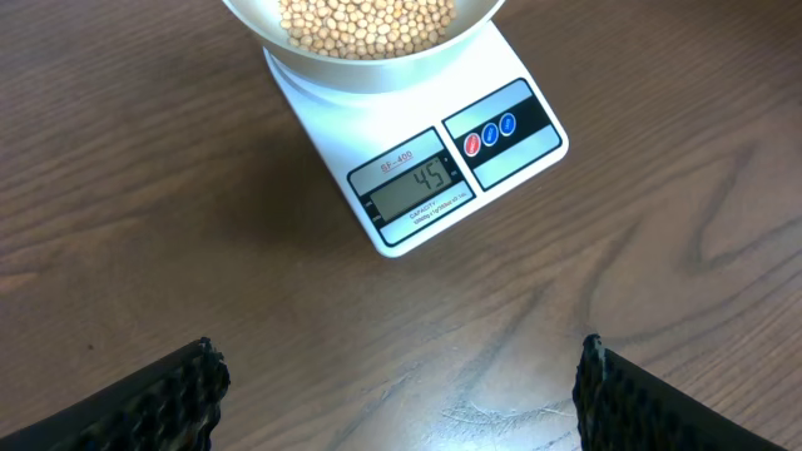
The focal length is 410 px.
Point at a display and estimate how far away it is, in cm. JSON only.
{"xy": [427, 179], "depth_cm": 26.9}
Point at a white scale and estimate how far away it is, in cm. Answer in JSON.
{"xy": [430, 145], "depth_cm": 27.1}
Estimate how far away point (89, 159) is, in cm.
27.8
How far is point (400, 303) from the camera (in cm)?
27.1
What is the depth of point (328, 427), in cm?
25.3
